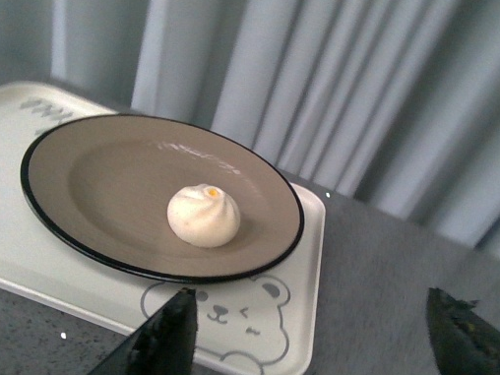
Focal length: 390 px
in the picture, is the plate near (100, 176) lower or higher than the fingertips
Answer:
Higher
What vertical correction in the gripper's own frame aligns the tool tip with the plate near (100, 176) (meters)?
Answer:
Down by 0.077 m
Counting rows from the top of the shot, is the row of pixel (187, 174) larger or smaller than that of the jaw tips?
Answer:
Smaller
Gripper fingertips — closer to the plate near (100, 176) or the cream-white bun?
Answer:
The cream-white bun
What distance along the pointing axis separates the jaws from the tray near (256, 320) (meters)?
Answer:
Around 0.147 m
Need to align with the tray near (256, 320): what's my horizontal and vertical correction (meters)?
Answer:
Left by 0.021 m; down by 0.158 m
